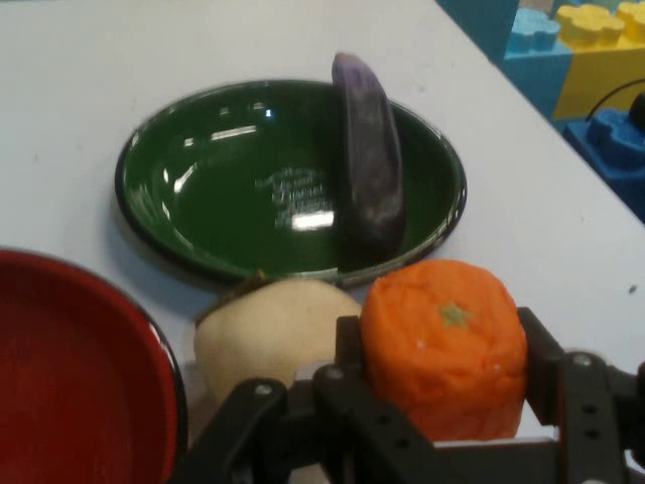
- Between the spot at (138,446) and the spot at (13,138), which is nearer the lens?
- The spot at (138,446)
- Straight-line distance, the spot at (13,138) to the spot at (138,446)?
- 294 mm
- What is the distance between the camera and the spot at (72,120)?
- 479 mm
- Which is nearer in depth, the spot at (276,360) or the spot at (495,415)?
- The spot at (495,415)
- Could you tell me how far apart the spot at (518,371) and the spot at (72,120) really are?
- 426 mm
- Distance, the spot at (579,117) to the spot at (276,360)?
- 1261 mm
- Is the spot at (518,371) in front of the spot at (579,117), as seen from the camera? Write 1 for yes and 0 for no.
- 1
